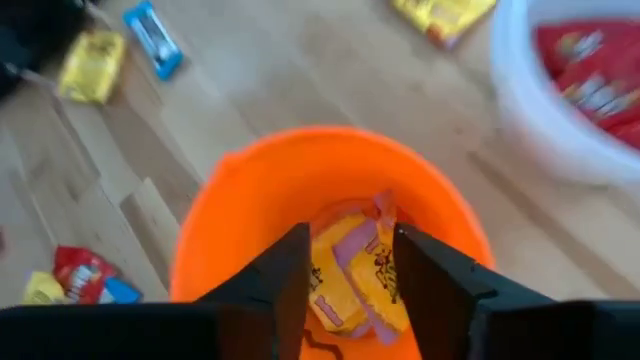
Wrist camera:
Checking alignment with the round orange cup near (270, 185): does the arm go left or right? Left
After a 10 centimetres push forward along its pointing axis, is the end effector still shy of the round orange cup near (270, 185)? No
